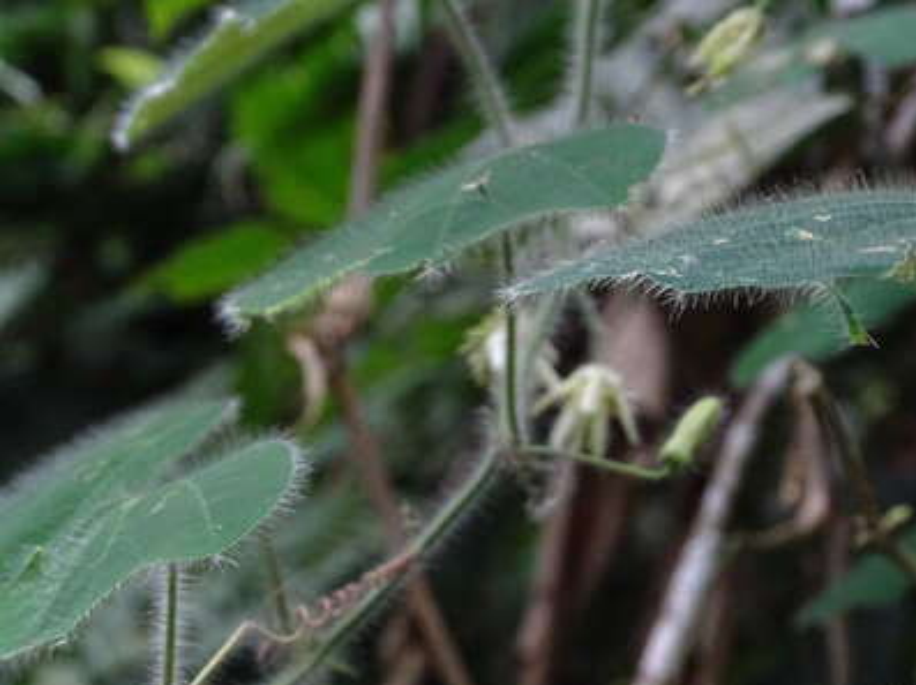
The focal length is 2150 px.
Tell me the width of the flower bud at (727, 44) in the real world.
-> 0.8 cm
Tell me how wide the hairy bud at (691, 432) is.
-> 0.5 cm
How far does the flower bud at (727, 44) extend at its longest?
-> 1.8 cm
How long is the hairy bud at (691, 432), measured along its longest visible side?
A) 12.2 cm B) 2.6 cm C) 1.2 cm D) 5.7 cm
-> C
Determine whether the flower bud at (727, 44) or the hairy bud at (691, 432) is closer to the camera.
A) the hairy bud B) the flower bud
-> A
